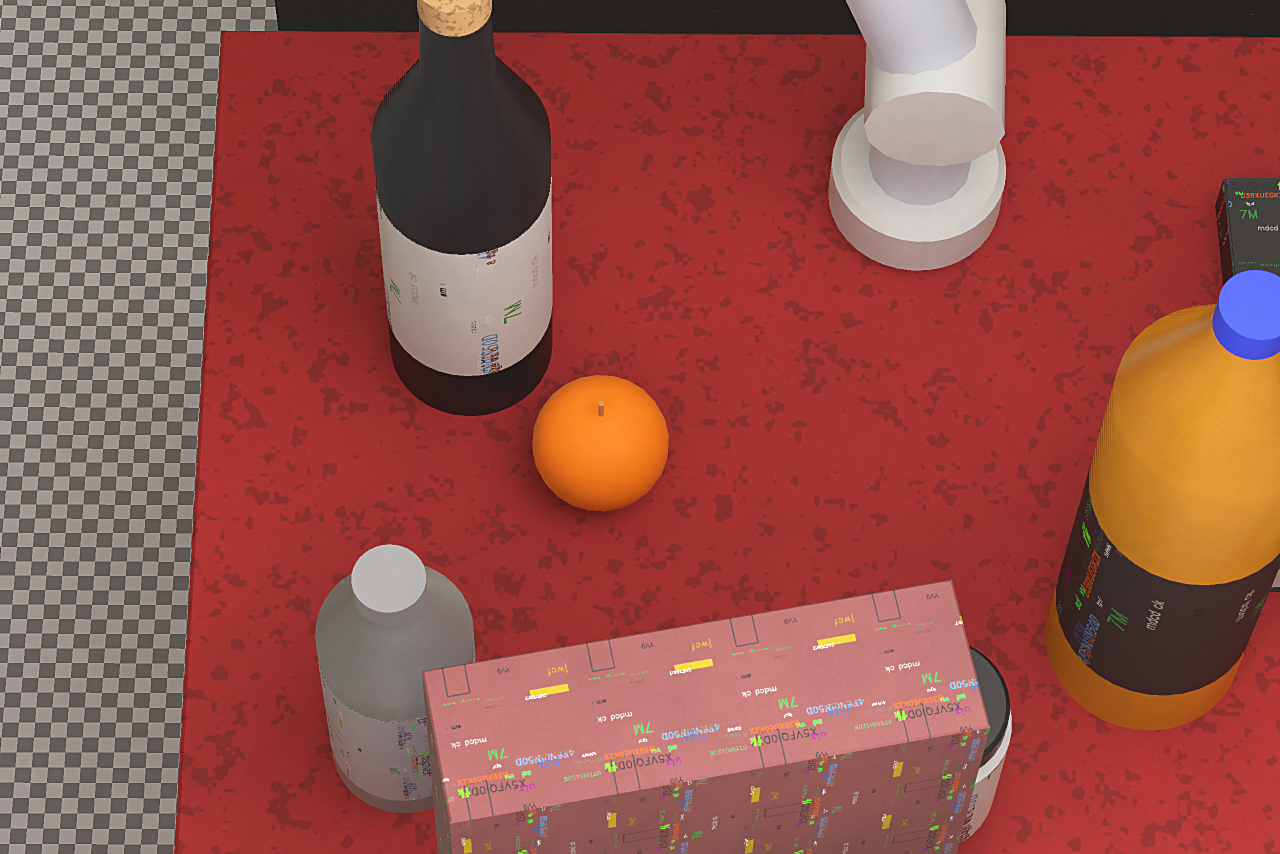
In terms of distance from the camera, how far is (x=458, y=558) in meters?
1.657

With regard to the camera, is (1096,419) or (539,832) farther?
(1096,419)

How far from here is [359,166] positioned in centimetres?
175.2

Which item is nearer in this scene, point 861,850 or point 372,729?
point 861,850

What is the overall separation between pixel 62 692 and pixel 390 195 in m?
0.941

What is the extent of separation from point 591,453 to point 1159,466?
11.93 inches

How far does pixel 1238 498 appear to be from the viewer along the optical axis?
1.417 metres

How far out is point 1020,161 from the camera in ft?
5.772

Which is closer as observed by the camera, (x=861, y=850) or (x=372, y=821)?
(x=861, y=850)

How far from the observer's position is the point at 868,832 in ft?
4.531

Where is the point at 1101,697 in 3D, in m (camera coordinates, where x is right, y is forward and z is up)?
(0.204, 1.609, -0.119)

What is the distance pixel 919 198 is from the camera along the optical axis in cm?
170.1

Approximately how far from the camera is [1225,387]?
1389mm

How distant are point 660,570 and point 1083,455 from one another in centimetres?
20.5

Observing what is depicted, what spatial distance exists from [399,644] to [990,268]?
0.402 meters

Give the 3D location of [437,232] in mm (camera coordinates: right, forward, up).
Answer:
(-86, 1543, 82)

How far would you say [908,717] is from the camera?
4.294 feet

